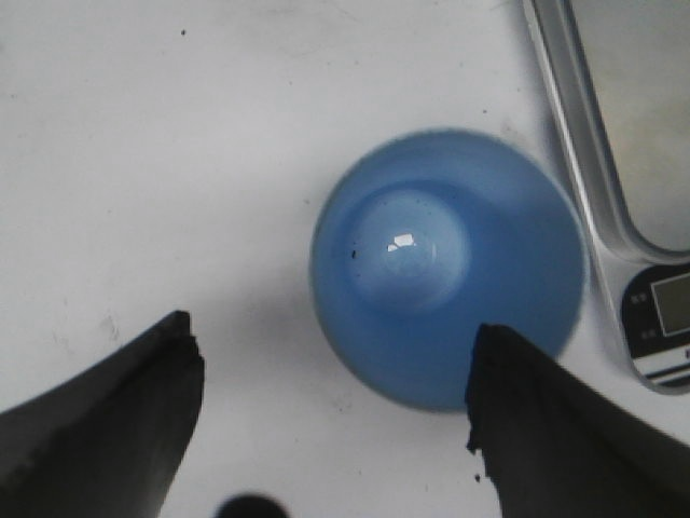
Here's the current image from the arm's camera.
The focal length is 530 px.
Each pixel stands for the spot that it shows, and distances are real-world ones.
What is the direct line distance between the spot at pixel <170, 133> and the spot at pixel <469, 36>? Approx. 133 mm
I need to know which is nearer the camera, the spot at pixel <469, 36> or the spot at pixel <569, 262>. The spot at pixel <569, 262>
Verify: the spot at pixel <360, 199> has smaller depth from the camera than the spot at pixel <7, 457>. No
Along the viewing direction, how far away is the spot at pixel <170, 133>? Approx. 223 mm
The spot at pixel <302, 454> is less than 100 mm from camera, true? No
